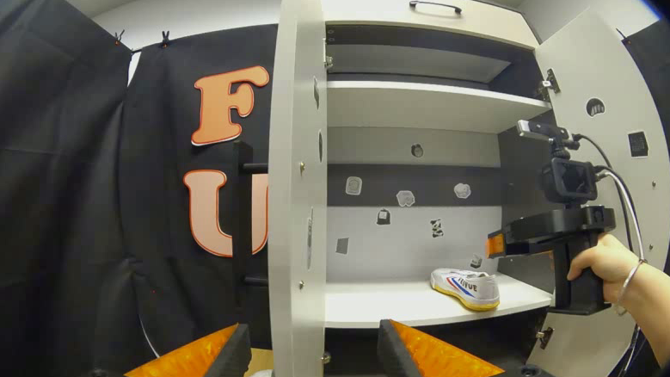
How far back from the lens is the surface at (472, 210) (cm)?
roughly 70.2 cm
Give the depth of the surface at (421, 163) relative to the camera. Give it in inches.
roughly 28.1 in
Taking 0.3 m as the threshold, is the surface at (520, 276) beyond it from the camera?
yes
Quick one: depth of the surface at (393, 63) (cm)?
roughly 67.6 cm
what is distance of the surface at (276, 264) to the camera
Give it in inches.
roughly 6.7 in
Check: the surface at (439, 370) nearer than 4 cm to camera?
no
